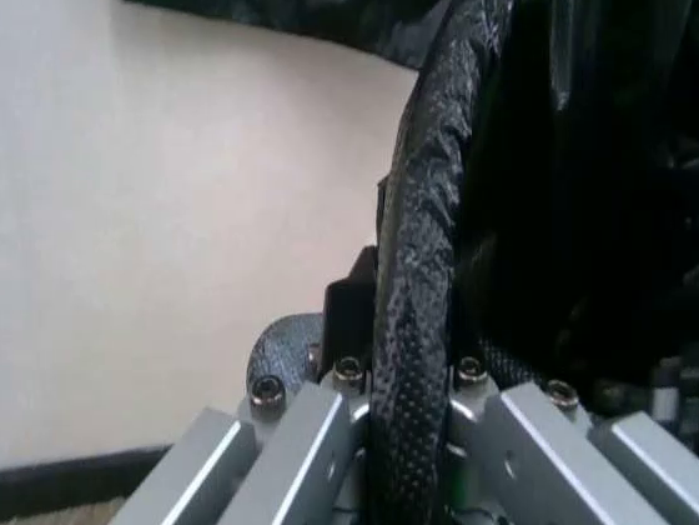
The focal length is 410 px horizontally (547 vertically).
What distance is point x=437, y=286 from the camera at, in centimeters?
Maybe 9.4 cm.
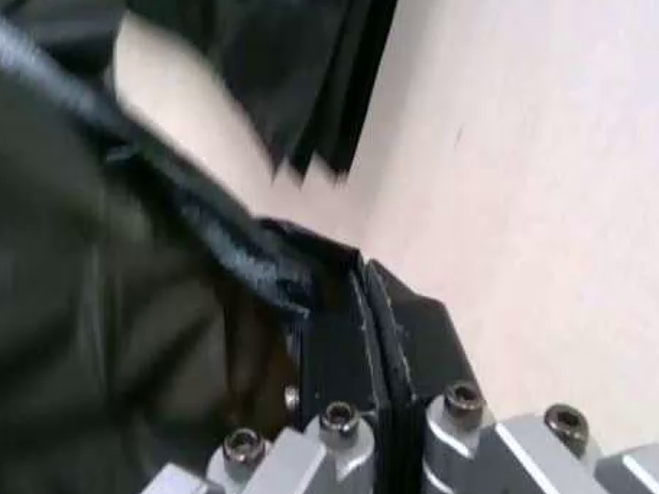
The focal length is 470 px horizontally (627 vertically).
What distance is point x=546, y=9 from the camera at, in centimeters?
Maybe 32.1 cm.
